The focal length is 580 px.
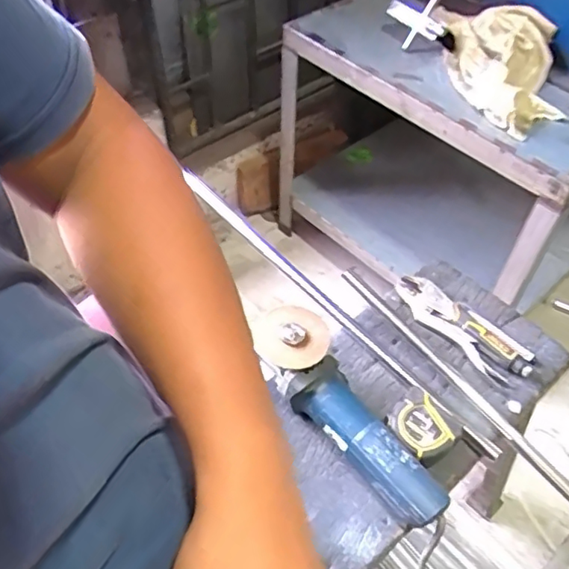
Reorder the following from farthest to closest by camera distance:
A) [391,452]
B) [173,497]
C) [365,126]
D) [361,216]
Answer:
1. [365,126]
2. [361,216]
3. [391,452]
4. [173,497]

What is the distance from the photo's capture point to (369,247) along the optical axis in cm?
124.8

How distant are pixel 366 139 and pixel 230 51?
0.392m

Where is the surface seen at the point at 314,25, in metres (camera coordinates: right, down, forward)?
(0.054, -0.466, 1.040)

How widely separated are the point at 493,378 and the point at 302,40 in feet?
2.190

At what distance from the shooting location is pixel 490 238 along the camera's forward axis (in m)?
1.163

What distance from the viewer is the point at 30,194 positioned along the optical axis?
1.283 ft

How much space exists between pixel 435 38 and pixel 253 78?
20.01 inches

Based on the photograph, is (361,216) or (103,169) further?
(361,216)

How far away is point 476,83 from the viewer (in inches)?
35.38

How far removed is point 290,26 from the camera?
1.053 meters

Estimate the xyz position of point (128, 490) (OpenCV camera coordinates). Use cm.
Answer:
(-8.2, 10.9, 30.4)

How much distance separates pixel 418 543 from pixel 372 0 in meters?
0.987

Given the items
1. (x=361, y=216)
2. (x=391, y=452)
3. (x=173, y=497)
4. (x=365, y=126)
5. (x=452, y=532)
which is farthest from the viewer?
(x=365, y=126)

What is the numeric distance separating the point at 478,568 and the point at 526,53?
83.1 cm

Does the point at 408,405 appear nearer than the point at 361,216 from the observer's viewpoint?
Yes

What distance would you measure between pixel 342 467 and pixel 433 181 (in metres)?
0.874

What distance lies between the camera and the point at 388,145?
4.724 ft

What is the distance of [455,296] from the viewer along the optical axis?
85.6 centimetres

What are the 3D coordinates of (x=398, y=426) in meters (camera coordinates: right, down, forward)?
(0.134, 0.167, 0.679)

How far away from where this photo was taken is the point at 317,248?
1.424 metres

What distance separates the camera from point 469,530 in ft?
3.347

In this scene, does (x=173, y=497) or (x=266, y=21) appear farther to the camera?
(x=266, y=21)
